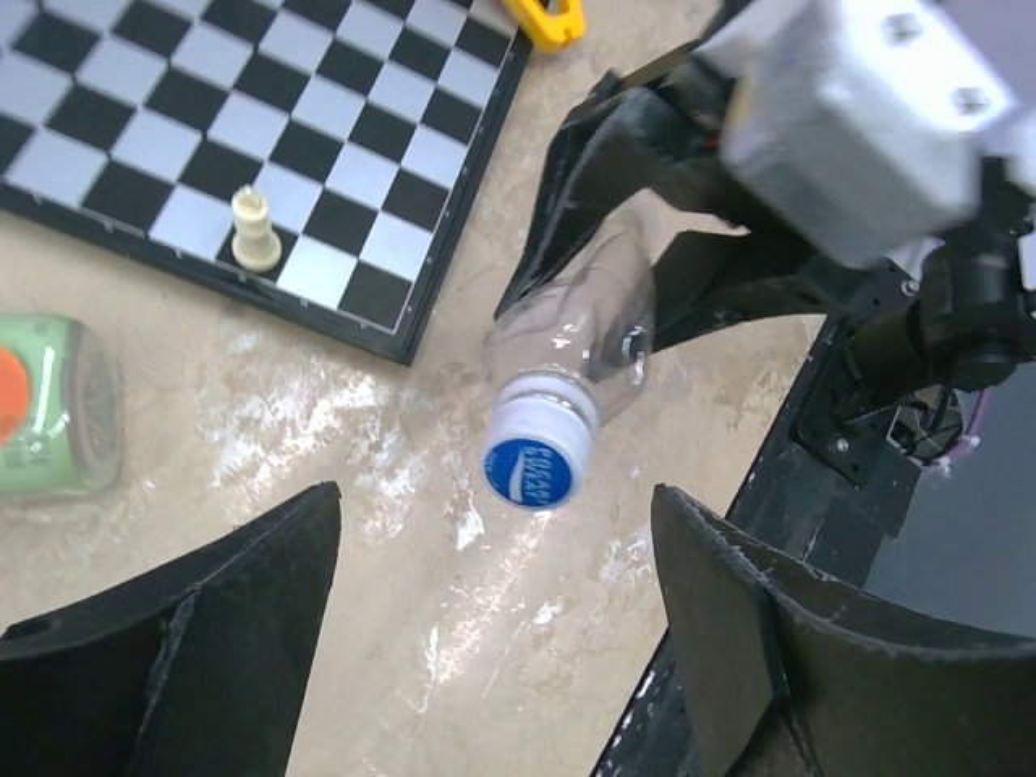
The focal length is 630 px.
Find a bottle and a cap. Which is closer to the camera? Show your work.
Bottle: at (567, 355), depth: about 19.1 cm
Cap: at (544, 424), depth: about 16.8 cm
Depths: 16.8 < 19.1
Answer: cap
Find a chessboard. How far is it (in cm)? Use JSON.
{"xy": [358, 112], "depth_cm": 39.9}
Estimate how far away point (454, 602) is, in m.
0.361
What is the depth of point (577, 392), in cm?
18.3
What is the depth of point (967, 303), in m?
0.375
